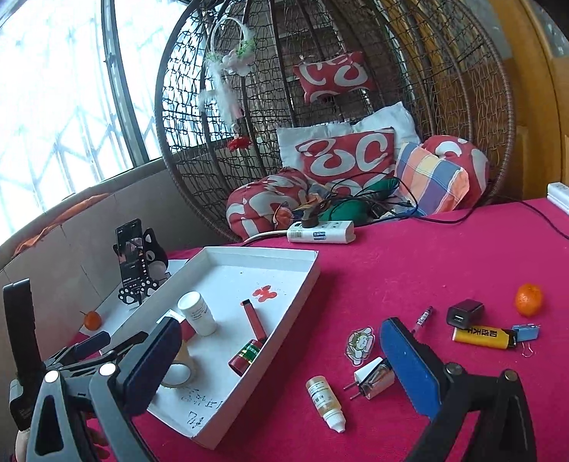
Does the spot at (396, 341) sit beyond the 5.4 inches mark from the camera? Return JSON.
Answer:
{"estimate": false}
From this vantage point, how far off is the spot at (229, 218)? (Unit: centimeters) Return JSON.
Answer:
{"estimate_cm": 59.4}
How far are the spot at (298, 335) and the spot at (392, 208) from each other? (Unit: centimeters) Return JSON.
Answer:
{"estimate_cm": 45.1}
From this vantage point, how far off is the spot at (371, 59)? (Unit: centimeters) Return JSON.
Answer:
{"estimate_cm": 75.0}
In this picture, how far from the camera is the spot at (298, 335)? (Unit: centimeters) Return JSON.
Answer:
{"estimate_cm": 26.6}
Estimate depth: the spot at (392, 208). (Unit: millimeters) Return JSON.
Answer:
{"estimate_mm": 578}
